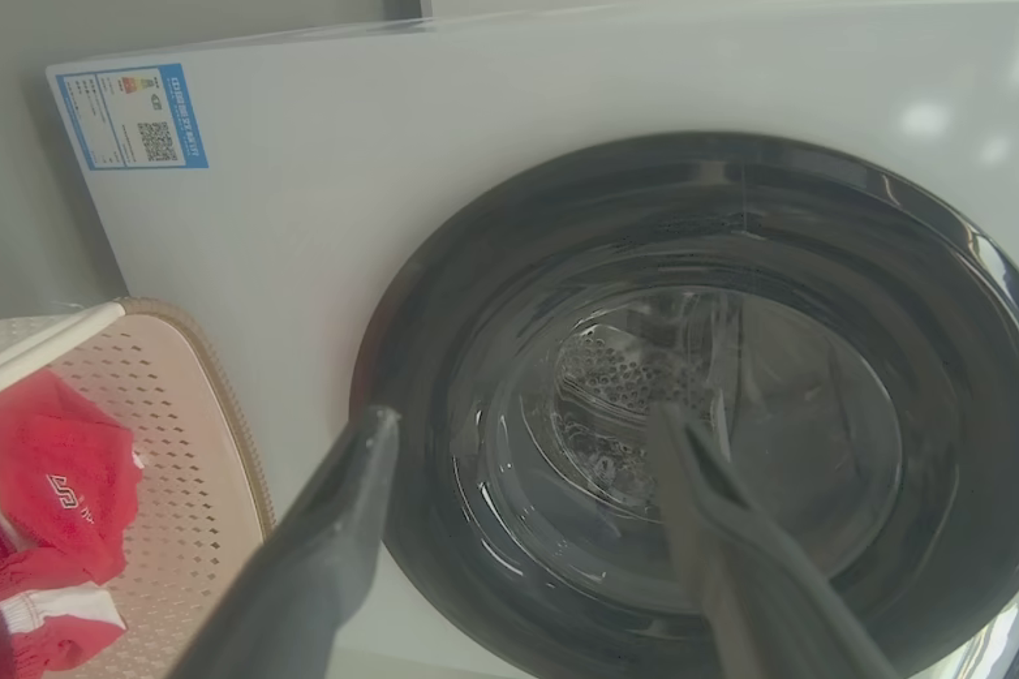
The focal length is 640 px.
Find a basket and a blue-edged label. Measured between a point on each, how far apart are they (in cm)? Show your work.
Basket: at (130, 352), depth ≈ 45.0 cm
Blue-edged label: at (124, 102), depth ≈ 43.3 cm
Gap in the image plane ≈ 17.4 cm
Depth gap = 45.0 − 43.3 = 1.7 cm
Distance = √(gap in the image plane² + depth gap²) = √(17.4² + 1.7²) = 17.5 cm
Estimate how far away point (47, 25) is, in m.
0.466
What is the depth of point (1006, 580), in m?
0.412
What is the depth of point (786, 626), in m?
0.065
